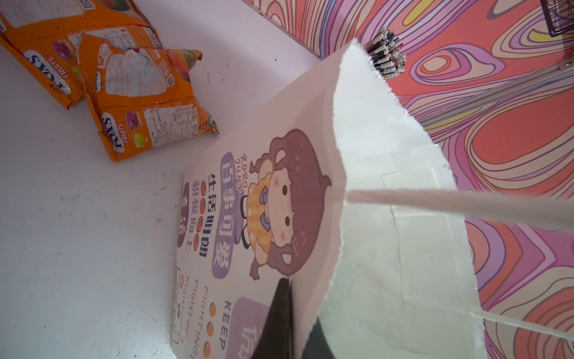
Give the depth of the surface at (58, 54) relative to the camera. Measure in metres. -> about 0.210m
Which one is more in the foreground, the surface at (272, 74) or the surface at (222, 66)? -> the surface at (222, 66)
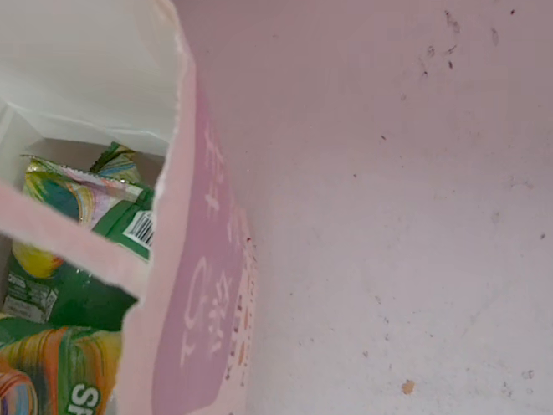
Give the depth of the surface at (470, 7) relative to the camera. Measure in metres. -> about 0.422m
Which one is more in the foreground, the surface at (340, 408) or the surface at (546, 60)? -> the surface at (340, 408)
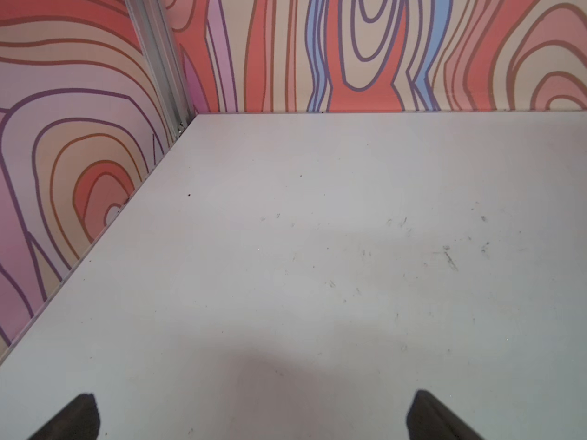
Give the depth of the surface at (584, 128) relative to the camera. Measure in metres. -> about 0.345m
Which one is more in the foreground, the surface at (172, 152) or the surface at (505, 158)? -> the surface at (505, 158)
